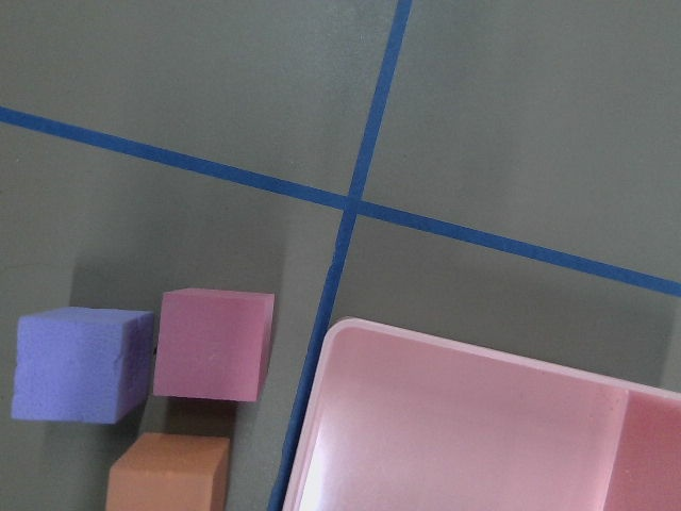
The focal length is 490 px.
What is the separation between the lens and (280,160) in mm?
352

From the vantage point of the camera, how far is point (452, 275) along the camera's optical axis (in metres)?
0.360

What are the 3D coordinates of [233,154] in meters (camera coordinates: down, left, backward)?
(-0.071, 0.076, -0.350)

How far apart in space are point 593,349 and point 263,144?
0.287 meters

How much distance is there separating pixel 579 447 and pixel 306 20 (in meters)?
0.371

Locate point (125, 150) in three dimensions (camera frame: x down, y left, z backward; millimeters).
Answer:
(-73, 152, -345)

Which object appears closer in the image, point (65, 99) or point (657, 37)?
point (65, 99)

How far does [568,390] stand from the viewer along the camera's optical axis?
0.363 meters

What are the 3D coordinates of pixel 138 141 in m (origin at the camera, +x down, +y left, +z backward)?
(-0.079, 0.142, -0.346)

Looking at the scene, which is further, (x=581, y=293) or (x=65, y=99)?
(x=581, y=293)

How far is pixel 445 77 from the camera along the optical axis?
1.182 ft

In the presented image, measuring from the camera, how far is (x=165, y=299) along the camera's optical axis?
28.6cm

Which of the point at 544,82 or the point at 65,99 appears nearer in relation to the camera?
the point at 65,99

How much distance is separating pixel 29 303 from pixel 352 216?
9.21 inches

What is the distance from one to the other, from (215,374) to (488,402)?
7.83 inches

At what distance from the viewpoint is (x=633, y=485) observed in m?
0.344

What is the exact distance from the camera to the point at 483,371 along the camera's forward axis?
359 mm

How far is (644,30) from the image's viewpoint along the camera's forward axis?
1.217 feet

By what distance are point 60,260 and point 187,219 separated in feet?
0.302

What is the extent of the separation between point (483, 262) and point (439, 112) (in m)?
0.115

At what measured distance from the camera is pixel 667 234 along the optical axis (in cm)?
37.1
